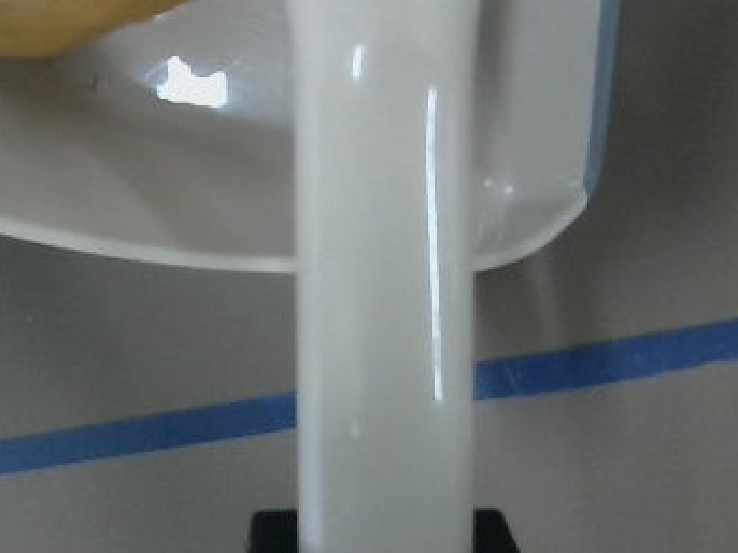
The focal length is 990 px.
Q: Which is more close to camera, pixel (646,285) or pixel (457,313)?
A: pixel (457,313)
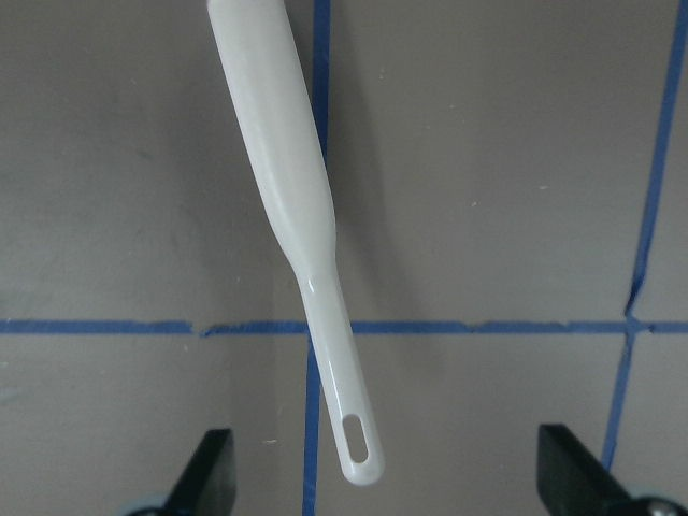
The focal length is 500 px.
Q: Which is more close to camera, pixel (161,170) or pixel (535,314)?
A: pixel (161,170)
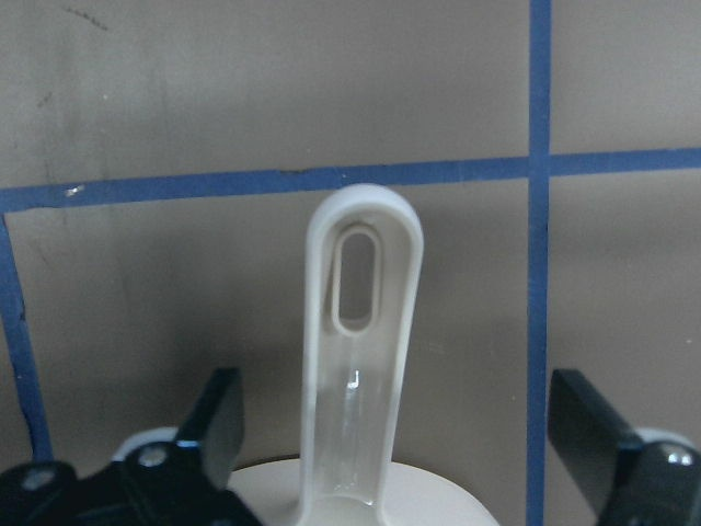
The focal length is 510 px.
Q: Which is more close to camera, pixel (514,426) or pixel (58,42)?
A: pixel (58,42)
